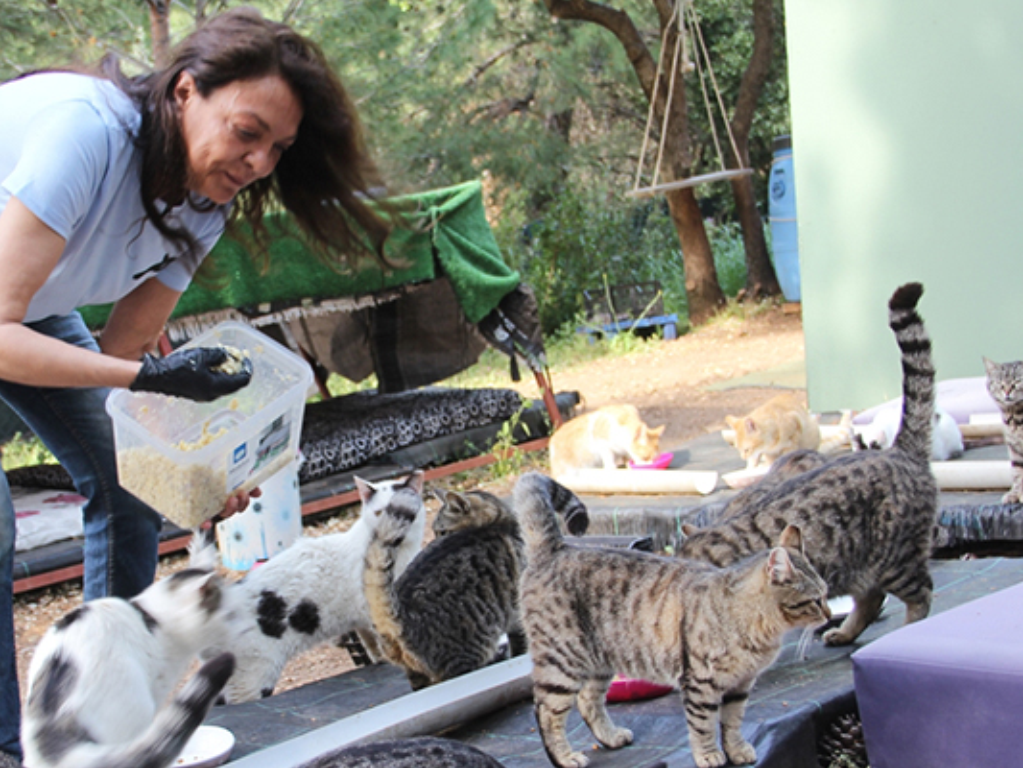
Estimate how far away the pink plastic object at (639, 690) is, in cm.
325.8
